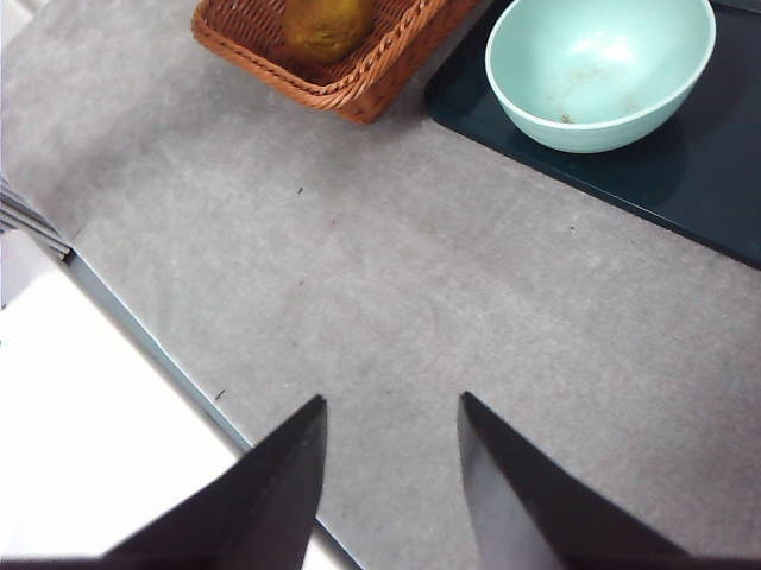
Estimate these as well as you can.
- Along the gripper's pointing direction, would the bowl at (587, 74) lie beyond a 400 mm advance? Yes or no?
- No
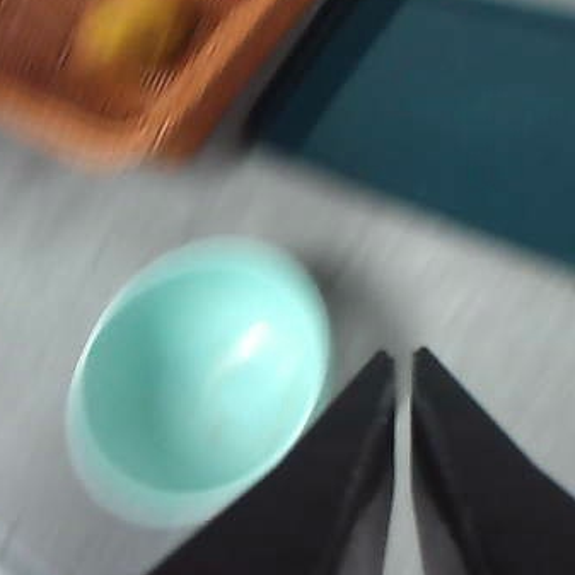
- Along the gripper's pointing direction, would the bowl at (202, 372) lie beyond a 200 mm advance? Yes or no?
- Yes
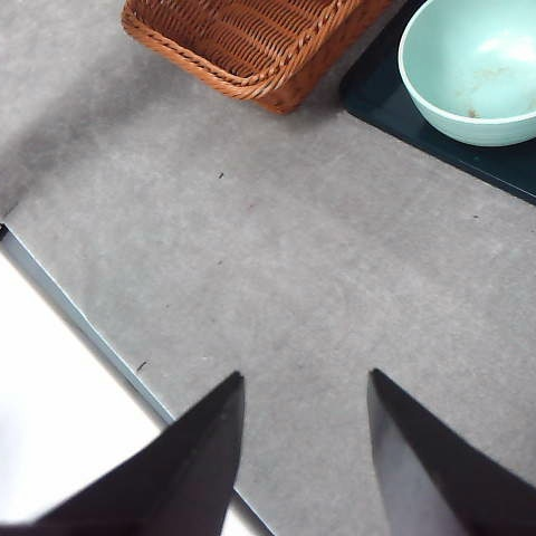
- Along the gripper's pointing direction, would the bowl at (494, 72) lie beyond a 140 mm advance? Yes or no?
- Yes
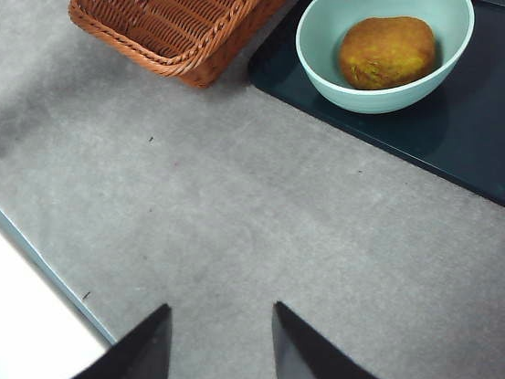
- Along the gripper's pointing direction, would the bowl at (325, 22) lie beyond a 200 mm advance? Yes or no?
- Yes
